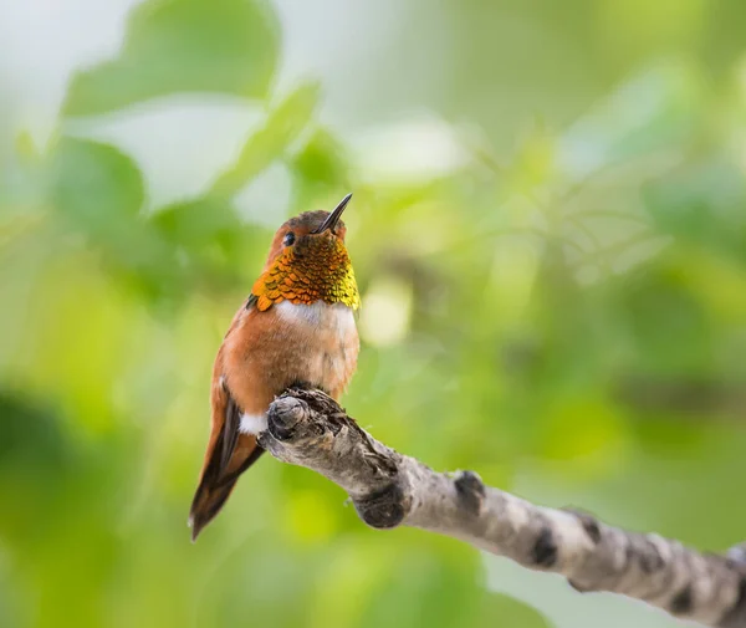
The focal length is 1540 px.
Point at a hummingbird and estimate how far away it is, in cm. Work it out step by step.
Pixel: (279, 348)
Opposite edges: (192, 537), (351, 194)
Apparent span = √((351 - 192)² + (537 - 194)²) = 378 px
Actual span ≈ 7.4 cm
Distance from the camera = focal length · actual span / apparent span = 1540 · 7.4 / 378 = 30.1 cm
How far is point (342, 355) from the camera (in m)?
0.30
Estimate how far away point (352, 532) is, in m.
0.41
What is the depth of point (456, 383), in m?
0.44
